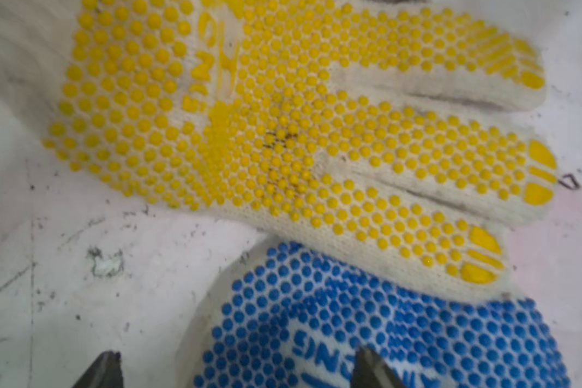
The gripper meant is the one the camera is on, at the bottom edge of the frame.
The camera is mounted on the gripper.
Operator check: the glove located at column 343, row 325 left or right of TCP?
Answer:
Right
Would the glove located at column 343, row 325 remain out ahead of the end effector after it moves 40 millimetres forward? Write 1 for yes and 0 for no.
Answer:
0
